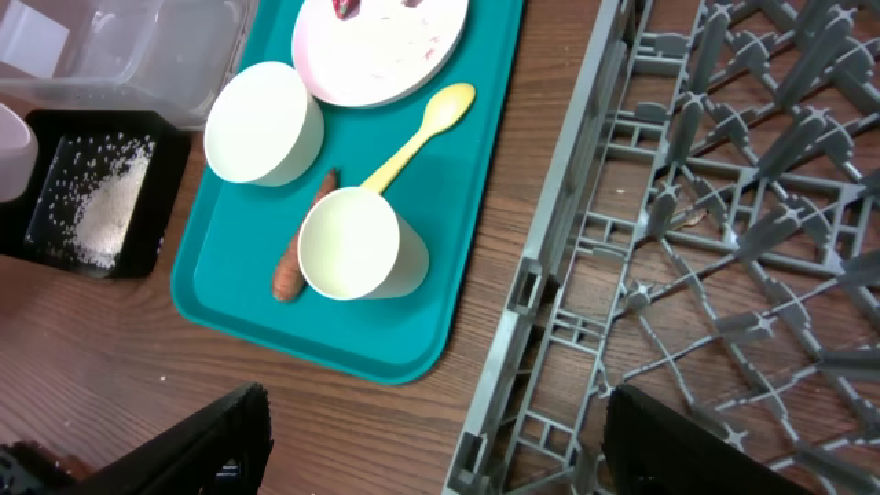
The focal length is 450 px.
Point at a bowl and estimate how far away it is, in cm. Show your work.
Pixel: (264, 131)
Edges: (218, 175), (306, 88)
Size in the image = √((306 − 218)² + (175 − 88)²) = 124 px
Real size ≈ 11.5 cm
Depth = focal length × real size / size in the image = 450 × 11.5 / 124 = 41.7 cm
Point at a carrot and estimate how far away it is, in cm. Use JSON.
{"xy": [289, 281], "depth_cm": 38.1}
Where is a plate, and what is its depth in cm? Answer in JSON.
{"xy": [367, 57], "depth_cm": 42.9}
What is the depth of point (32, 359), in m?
0.53
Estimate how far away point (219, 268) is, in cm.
44.4
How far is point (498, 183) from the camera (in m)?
0.36
